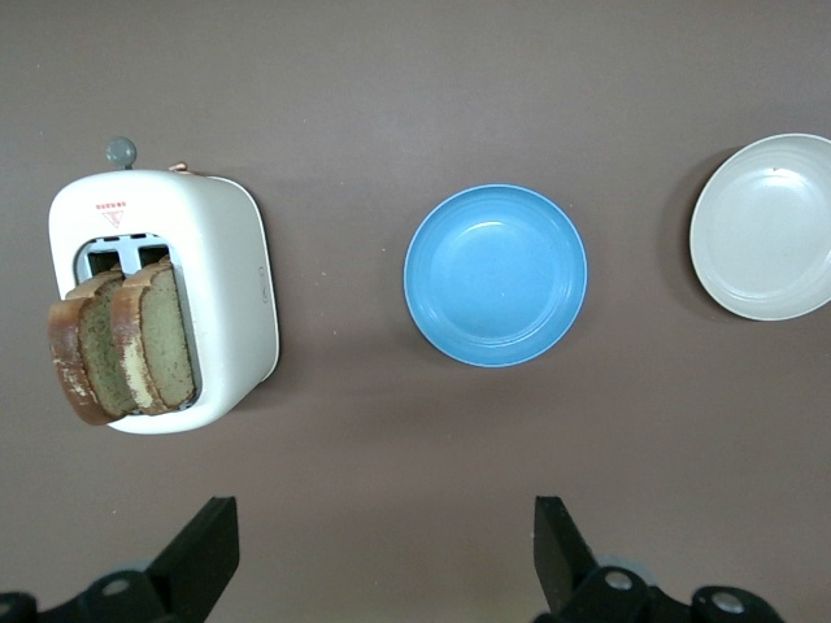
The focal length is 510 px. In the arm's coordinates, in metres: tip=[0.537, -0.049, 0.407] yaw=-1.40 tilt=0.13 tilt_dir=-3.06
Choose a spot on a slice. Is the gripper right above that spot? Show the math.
Slice: at (85, 356)
Where the gripper would land: (414, 295)
Offset right in the image ≈ -0.227 m
Offset up in the image ≈ -0.003 m
Image right, in the arm's axes = (cos(yaw), sin(yaw)) = (cos(-1.40), sin(-1.40)) = (0.170, -0.985)
Image up, in the arm's axes = (-sin(yaw), cos(yaw)) = (0.985, 0.170)
Move = offset right × image right + offset up × image up = -0.227 × (0.170, -0.985) + (-0.003) × (0.985, 0.170) = (-0.042, 0.223) m
Goal = tip + move = (0.537, -0.049) + (-0.042, 0.223) = (0.495, 0.174) m
Distance to move = √((-0.042)² + 0.223²) = 0.227 m
Lined up (within 0.02 m)? 0.227 ≥ 0.02, so no
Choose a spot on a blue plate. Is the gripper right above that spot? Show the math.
Blue plate: at (495, 266)
Where the gripper would land: (414, 295)
Offset right in the image ≈ 0.091 m
Offset up in the image ≈ 0.029 m
Image right, in the arm's axes = (cos(yaw), sin(yaw)) = (cos(-1.40), sin(-1.40)) = (0.170, -0.985)
Image up, in the arm's axes = (-sin(yaw), cos(yaw)) = (0.985, 0.170)
Move = offset right × image right + offset up × image up = 0.091 × (0.170, -0.985) + 0.029 × (0.985, 0.170) = (0.044, -0.085) m
Goal = tip + move = (0.537, -0.049) + (0.044, -0.085) = (0.581, -0.134) m
Distance to move = √(0.044² + (-0.085)²) = 0.096 m
Lined up (within 0.02 m)? 0.096 ≥ 0.02, so no
